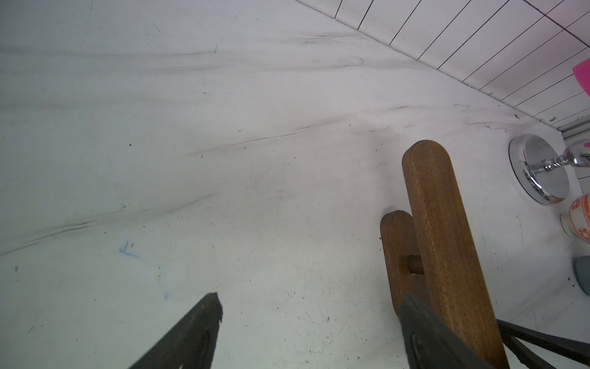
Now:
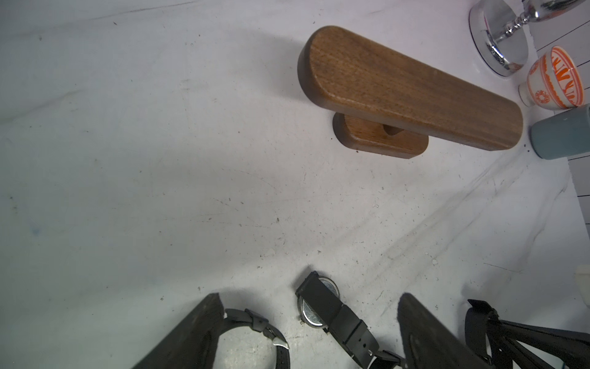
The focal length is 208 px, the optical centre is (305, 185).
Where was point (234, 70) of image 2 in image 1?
[314, 185]
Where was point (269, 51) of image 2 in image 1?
[340, 172]
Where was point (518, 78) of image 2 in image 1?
[559, 209]
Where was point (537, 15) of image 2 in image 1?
[576, 161]
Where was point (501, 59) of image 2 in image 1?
[540, 190]
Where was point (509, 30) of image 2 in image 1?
[548, 166]
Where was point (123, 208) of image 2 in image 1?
[221, 287]
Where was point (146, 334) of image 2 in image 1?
out of view
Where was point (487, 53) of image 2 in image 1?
[525, 181]
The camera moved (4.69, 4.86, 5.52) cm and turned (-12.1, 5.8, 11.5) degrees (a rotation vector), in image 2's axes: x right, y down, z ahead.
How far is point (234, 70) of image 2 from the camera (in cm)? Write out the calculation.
In image 1: (314, 185)
Lens distortion: small, but non-square pixels can throw off triangulation
Estimated depth: about 19.6 cm
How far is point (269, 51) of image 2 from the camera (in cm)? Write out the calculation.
In image 1: (340, 172)
Lens distortion: small, but non-square pixels can throw off triangulation
Estimated depth: about 21.3 cm
